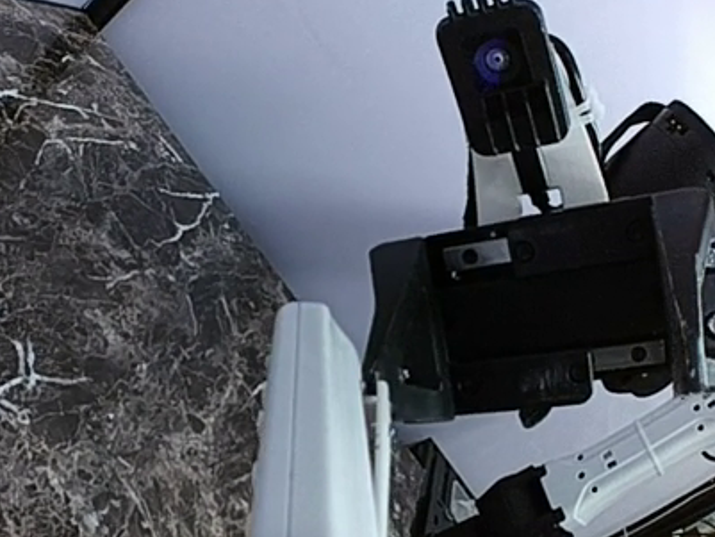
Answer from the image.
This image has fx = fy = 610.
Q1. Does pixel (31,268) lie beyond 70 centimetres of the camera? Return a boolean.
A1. false

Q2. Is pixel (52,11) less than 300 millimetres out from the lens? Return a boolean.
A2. false

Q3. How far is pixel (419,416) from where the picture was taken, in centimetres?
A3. 18.5 centimetres

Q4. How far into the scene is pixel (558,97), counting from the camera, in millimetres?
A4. 188 millimetres

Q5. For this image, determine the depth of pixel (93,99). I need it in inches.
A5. 22.4 inches

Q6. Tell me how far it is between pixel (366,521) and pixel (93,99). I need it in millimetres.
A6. 586 millimetres

